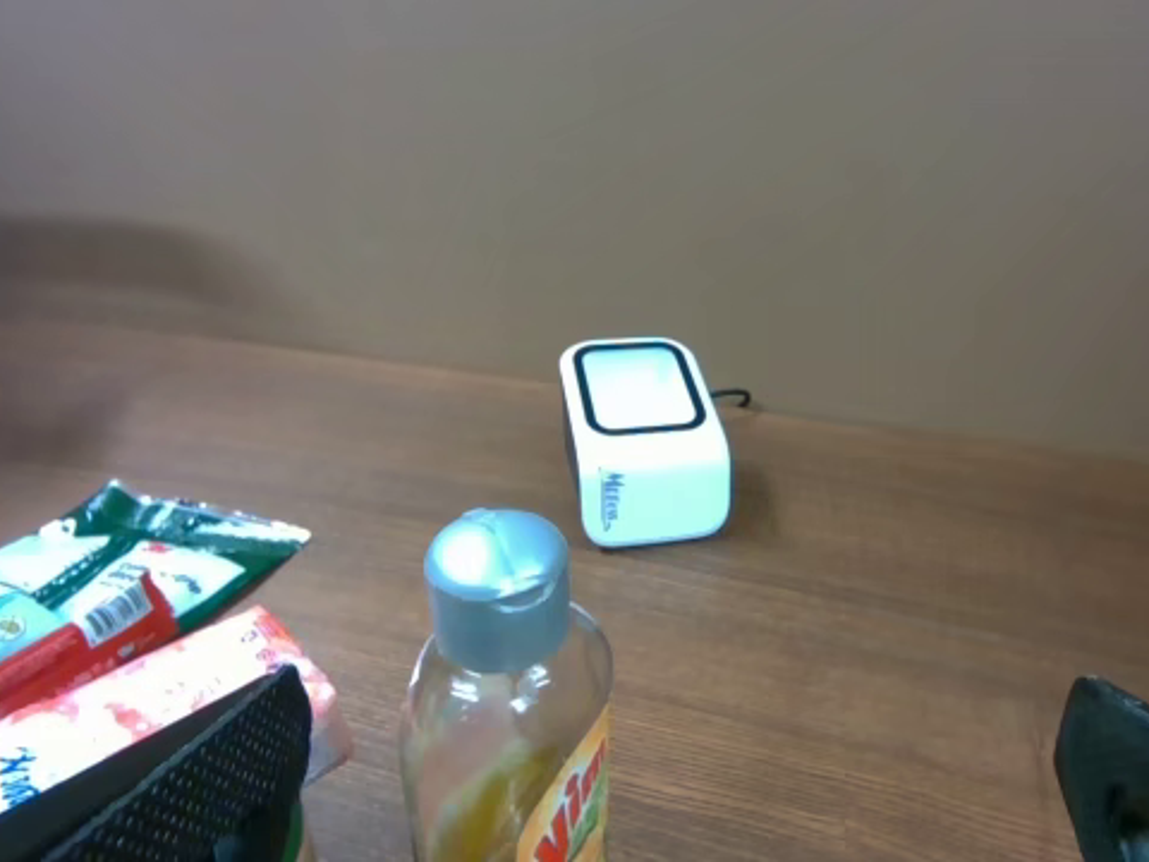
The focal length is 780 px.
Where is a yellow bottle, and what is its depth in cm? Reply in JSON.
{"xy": [503, 721], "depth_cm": 17.3}
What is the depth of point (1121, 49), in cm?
47.9
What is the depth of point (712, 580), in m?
0.433
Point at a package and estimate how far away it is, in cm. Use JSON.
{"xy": [61, 733], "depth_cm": 18.4}
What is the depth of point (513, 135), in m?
0.598
